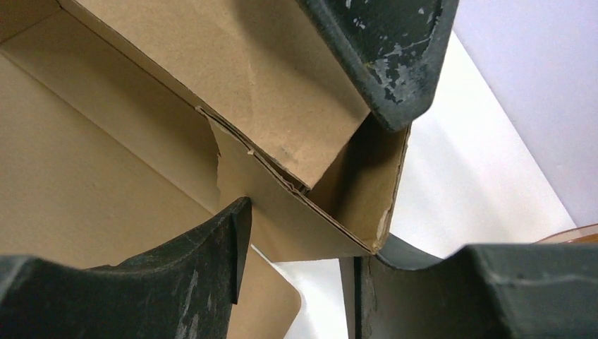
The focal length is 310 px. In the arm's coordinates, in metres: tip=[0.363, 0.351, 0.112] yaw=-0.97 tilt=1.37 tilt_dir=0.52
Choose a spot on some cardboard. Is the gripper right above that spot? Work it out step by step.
Cardboard: at (108, 160)
Spot straight below the gripper: (292, 206)
Gap right in the picture ≈ -0.114 m
Gap up in the picture ≈ 0.057 m
Picture right, in the arm's axes = (cos(yaw), sin(yaw)) = (cos(-0.97), sin(-0.97)) = (0.565, -0.825)
Picture up, in the arm's axes = (-sin(yaw), cos(yaw)) = (0.825, 0.565)
Move = gap right · picture right + gap up · picture up = -0.114 · (0.565, -0.825) + 0.057 · (0.825, 0.565) = (-0.017, 0.126) m
Target = tip + move = (0.363, 0.351) + (-0.017, 0.126) = (0.346, 0.477) m
Distance to move = √((-0.017)² + 0.126²) = 0.127 m
Lined up (within 0.02 m)? 0.127 ≥ 0.02, so no
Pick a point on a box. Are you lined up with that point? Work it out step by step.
Box: at (238, 53)
Spot straight below the gripper: (292, 206)
Gap right in the picture ≈ -0.040 m
Gap up in the picture ≈ 0.010 m
Picture right, in the arm's axes = (cos(yaw), sin(yaw)) = (cos(-0.97), sin(-0.97)) = (0.565, -0.825)
Picture up, in the arm's axes = (-sin(yaw), cos(yaw)) = (0.825, 0.565)
Move = gap right · picture right + gap up · picture up = -0.040 · (0.565, -0.825) + 0.010 · (0.825, 0.565) = (-0.014, 0.039) m
Target = tip + move = (0.363, 0.351) + (-0.014, 0.039) = (0.349, 0.390) m
Distance to move = √((-0.014)² + 0.039²) = 0.041 m
Lined up (within 0.02 m)? 0.041 ≥ 0.02, so no
